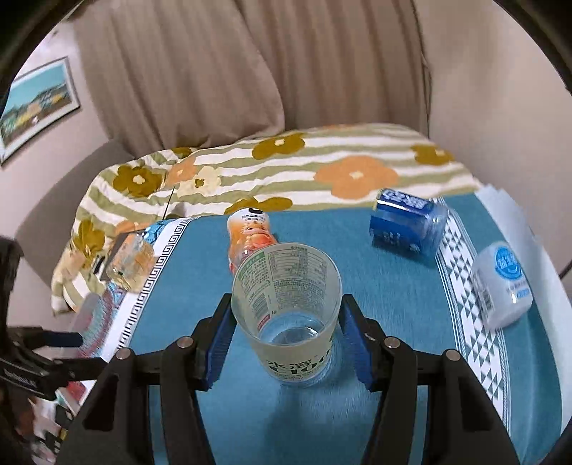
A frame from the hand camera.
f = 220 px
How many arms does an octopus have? Eight arms
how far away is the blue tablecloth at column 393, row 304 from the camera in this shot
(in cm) approx. 20.2 centimeters
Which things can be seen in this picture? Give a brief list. cup, blue can, white container, orange and white figure-like item, table, floral bedding, curtains, framed picture, robot gripper
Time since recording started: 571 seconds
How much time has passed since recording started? 571 seconds
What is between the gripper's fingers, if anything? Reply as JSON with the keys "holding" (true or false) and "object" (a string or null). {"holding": true, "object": "clear cup with printed text"}
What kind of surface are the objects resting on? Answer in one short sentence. They are on a table covered with a blue cloth that has patterned borders.
